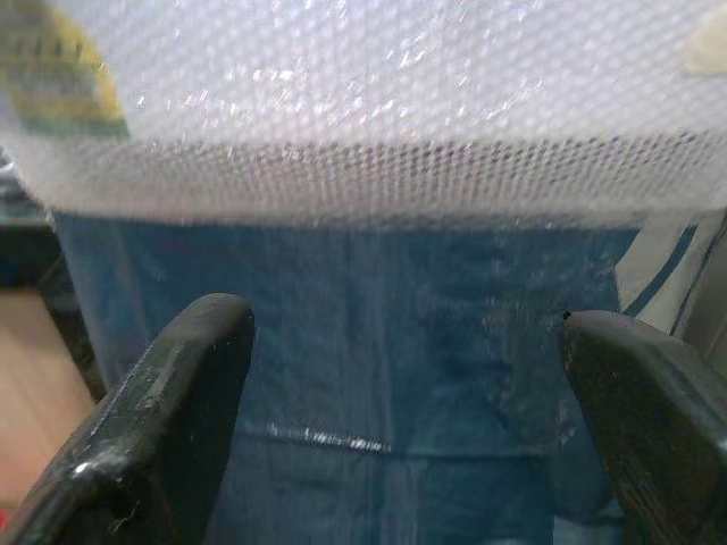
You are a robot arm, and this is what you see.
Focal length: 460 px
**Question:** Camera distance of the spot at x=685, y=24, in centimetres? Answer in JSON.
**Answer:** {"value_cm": 22.9}

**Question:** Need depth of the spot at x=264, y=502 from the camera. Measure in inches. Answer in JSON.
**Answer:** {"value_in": 17.0}

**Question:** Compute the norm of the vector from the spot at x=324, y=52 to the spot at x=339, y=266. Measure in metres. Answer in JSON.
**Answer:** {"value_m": 0.147}

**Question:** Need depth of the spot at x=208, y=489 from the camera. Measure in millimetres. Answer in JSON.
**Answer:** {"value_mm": 74}

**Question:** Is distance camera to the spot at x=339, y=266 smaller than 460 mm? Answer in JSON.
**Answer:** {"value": true}

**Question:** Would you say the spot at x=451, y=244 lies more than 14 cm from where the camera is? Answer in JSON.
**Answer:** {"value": true}

